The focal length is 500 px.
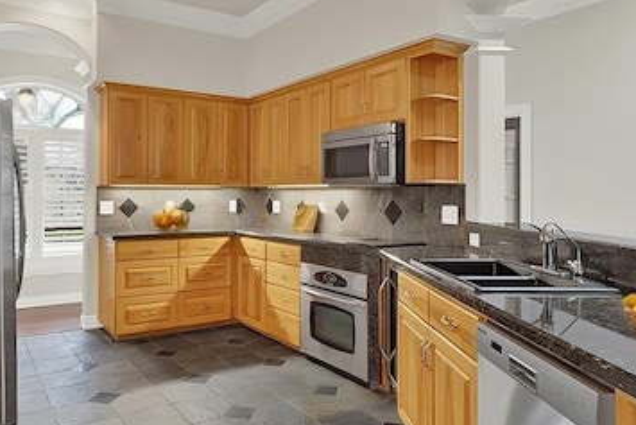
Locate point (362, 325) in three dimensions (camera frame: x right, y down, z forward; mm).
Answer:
(277, 726, 3363)

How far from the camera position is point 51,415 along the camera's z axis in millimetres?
2848

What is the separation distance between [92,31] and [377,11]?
268 cm

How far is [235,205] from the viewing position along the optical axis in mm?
5331

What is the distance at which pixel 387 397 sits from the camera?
324 centimetres

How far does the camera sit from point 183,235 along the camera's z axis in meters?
4.45

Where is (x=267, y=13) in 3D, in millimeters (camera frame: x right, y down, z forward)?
(-498, -1934, 4722)

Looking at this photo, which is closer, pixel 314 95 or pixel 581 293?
pixel 581 293

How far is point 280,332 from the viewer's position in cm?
414

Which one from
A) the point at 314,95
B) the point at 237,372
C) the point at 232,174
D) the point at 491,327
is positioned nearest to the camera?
the point at 491,327

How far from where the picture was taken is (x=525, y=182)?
5.14m

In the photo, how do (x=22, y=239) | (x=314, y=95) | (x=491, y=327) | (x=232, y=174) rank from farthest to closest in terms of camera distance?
(x=232, y=174)
(x=314, y=95)
(x=22, y=239)
(x=491, y=327)

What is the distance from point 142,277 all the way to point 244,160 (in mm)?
1610

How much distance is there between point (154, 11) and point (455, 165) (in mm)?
3150

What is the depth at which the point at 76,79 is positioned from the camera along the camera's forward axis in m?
5.68

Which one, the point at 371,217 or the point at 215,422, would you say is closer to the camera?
the point at 215,422

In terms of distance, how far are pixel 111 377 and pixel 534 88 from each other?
456 centimetres

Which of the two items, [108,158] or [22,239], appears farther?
[108,158]

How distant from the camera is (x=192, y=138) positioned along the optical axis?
4810 millimetres

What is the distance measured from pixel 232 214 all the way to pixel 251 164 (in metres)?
0.59

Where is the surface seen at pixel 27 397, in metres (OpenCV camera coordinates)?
(-1.82, 1.15, 3.07)

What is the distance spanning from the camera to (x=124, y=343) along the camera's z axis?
4.18 meters

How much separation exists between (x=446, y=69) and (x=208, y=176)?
8.32ft
